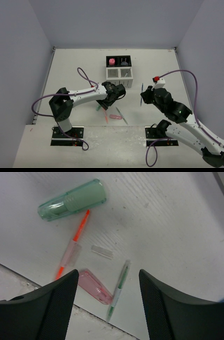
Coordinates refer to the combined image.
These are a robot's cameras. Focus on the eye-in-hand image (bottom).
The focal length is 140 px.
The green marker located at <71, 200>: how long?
Looks like 8.4 cm.
